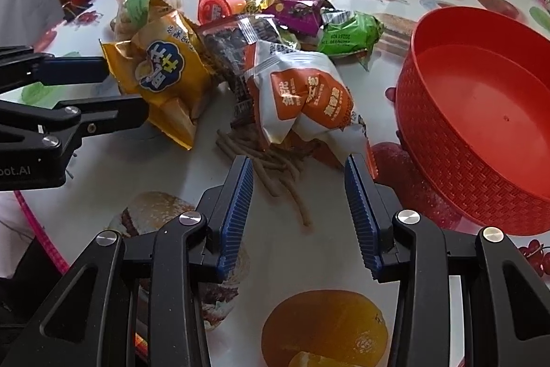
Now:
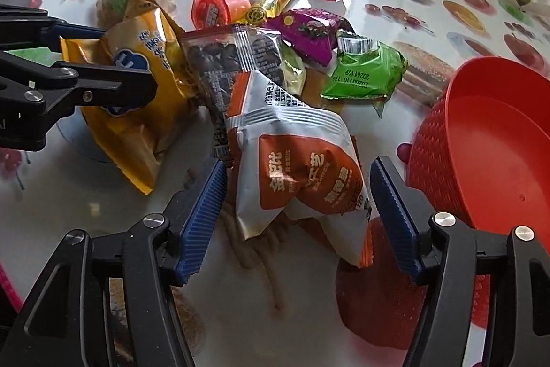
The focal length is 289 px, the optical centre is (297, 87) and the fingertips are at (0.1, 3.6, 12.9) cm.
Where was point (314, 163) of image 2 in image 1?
[311, 83]
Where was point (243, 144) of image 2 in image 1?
[259, 82]
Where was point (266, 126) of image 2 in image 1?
[274, 66]
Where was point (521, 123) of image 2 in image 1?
[495, 62]
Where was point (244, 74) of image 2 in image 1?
[251, 45]
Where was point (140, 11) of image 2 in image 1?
[160, 14]
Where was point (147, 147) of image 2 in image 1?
[184, 114]
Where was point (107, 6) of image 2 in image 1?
[125, 21]
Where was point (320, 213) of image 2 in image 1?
[324, 127]
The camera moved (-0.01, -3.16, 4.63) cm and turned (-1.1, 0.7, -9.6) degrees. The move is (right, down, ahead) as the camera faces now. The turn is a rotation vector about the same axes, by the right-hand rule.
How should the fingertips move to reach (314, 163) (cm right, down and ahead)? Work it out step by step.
Match in image 1: (311, 83)
Lens distortion: small
Without the rotation = (311, 83) rotated by (1.1, -0.7, 9.6) degrees = (308, 80)
Disparity in y = 80 − 163 = -83 px
Pixels from centre = 80 − 87 = -7 px
Depth = (focal length × move down − pixels from centre × move ahead) ÷ disparity = (289 × (-3.16) − (-7) × 4.63) ÷ (-83) = (-913.24 − (-32.41)) ÷ (-83) = -880.83 ÷ (-83) = 10.6 cm
Right of the camera = (x − centre x) × depth ÷ focal length = (314 − 297) × 10.6 ÷ 289 = 0.6 cm
Down from the camera = (y − centre y) × depth ÷ focal length = (163 − 87) × 10.6 ÷ 289 = 2.8 cm
From the fingertips = (right, down, depth) − fingertips = (0.6, 2.8, 10.6) − (0.1, 3.6, 12.9) = (0.5, -0.8, -2.3) cm
Is that point where the fingertips would close? maybe
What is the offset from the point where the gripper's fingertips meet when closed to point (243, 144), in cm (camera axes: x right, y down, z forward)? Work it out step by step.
Match in image 1: (259, 82)
Lens distortion: small
Without the rotation = (259, 82) rotated by (1.1, -0.7, 9.6) degrees = (257, 70)
Disparity in y = 70 − 144 = -74 px
Pixels from centre = 70 − 87 = -17 px
Depth = (focal length × move down − pixels from centre × move ahead) ÷ disparity = (289 × (-3.16) − (-17) × 4.63) ÷ (-74) = (-913.24 − (-78.71)) ÷ (-74) = -834.53 ÷ (-74) = 11.3 cm
Right of the camera = (x − centre x) × depth ÷ focal length = (243 − 297) × 11.3 ÷ 289 = -2.1 cm
Down from the camera = (y − centre y) × depth ÷ focal length = (144 − 87) × 11.3 ÷ 289 = 2.2 cm
From the fingertips = (right, down, depth) − fingertips = (-2.1, 2.2, 11.3) − (0.1, 3.6, 12.9) = (-2.2, -1.4, -1.6) cm
Is that point where the fingertips would close? maybe
